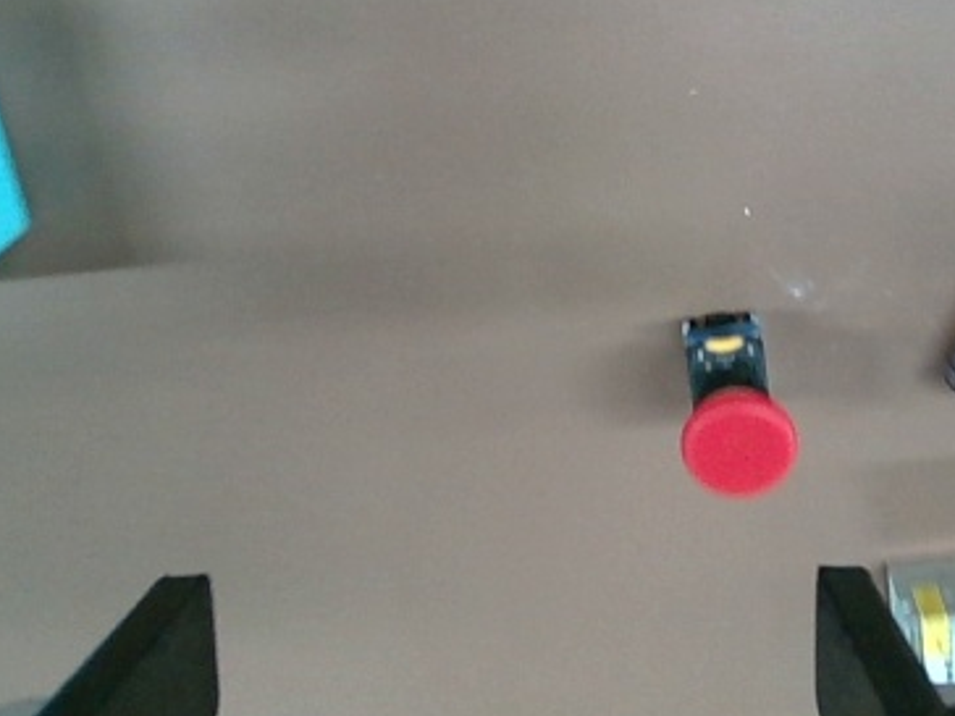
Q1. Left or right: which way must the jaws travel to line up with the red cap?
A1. Right

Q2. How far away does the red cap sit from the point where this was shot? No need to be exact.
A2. 0.34 m

